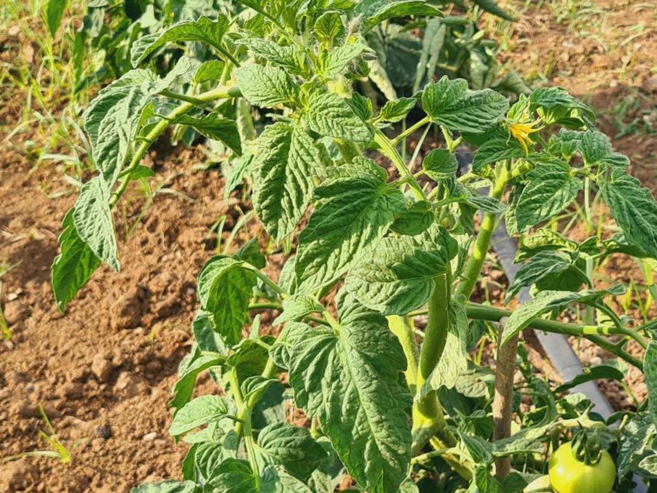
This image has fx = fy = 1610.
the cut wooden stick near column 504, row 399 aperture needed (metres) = 0.02
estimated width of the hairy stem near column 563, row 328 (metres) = 0.01
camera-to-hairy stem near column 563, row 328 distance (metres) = 1.50
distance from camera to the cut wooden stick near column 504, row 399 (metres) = 1.62
